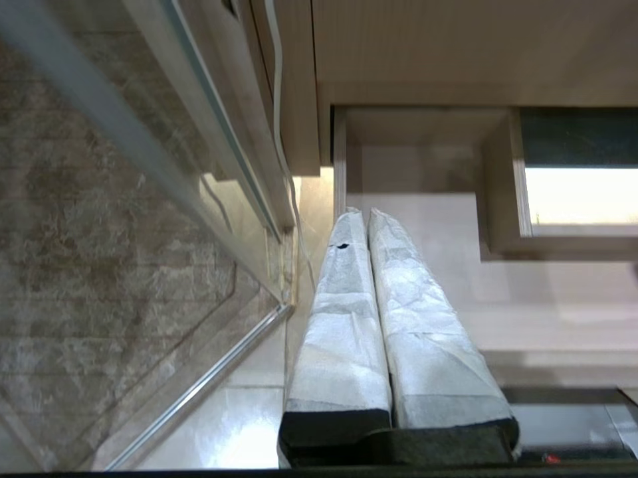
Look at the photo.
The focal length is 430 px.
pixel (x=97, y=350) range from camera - 845 millimetres.
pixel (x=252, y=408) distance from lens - 842 millimetres.
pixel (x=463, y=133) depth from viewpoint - 708 millimetres.
